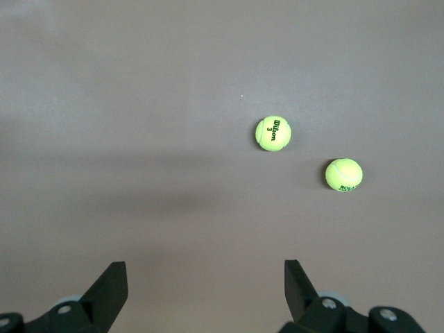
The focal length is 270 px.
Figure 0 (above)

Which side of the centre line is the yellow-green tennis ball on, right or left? right
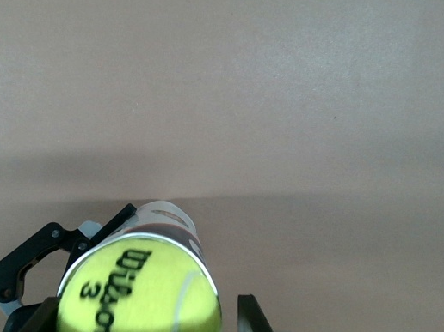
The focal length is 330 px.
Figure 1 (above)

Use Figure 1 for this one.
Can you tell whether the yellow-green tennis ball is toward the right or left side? left
